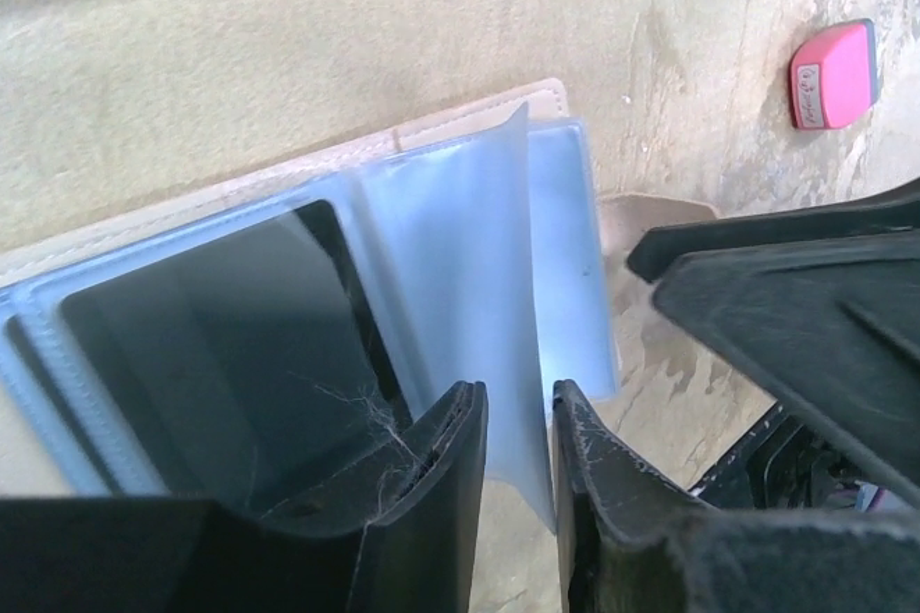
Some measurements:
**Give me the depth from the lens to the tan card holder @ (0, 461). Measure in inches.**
4.3 inches

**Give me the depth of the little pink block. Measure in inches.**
10.7 inches

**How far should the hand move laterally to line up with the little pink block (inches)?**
5.5 inches to the right

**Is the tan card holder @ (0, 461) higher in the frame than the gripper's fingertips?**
no

